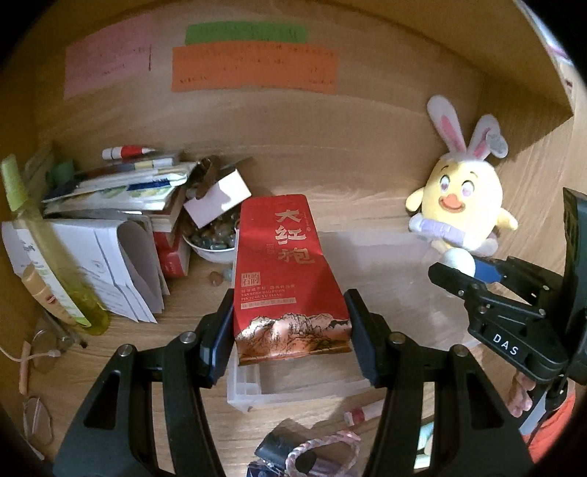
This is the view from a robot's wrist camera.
Prompt: I want to know how far the spot at pixel 265,324 is from the camera. [cm] Leave out the unit.
Response: 9.0

Prompt: What's the camera's distance to the spot at pixel 372,211? [cm] Leave out the unit.
Response: 39.6

Prompt: How far away does the spot at pixel 269,81 sit from the point where this was shot? [cm] Leave out the unit.
Response: 22.6

